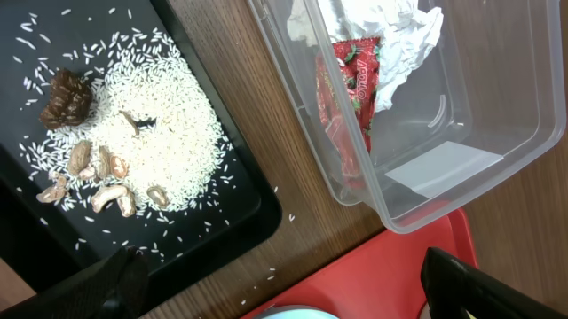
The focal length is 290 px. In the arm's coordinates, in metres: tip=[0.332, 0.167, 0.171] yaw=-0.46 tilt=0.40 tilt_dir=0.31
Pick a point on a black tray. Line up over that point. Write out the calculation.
Black tray: pixel (36, 245)
Where the gripper would land: (227, 162)
Error right in the image ≈ -0.152 m
Error up in the image ≈ -0.058 m
Image right, in the arm's axes = (cos(yaw), sin(yaw)) = (cos(-0.46), sin(-0.46)) = (0.896, -0.444)
Image up, in the arm's axes = (-sin(yaw), cos(yaw)) = (0.444, 0.896)
Move = error right × image right + error up × image up = -0.152 × (0.896, -0.444) + (-0.058) × (0.444, 0.896) = (-0.162, 0.016) m
Target = tip + move = (0.332, 0.167) + (-0.162, 0.016) = (0.170, 0.183) m
Length of the move = √((-0.162)² + 0.016²) = 0.163 m
Lined up before the move (within 0.02 m)? 0.163 ≥ 0.02, so no
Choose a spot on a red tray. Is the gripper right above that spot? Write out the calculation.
Red tray: pixel (367, 286)
Where the gripper would land: (227, 162)
Error right in the image ≈ 0.162 m
Error up in the image ≈ -0.161 m
Image right, in the arm's axes = (cos(yaw), sin(yaw)) = (cos(-0.46), sin(-0.46)) = (0.896, -0.444)
Image up, in the arm's axes = (-sin(yaw), cos(yaw)) = (0.444, 0.896)
Move = error right × image right + error up × image up = 0.162 × (0.896, -0.444) + (-0.161) × (0.444, 0.896) = (0.074, -0.216) m
Target = tip + move = (0.332, 0.167) + (0.074, -0.216) = (0.406, -0.049) m
Length of the move = √(0.074² + (-0.216)²) = 0.228 m
Lined up (within 0.02 m)? 0.228 ≥ 0.02, so no
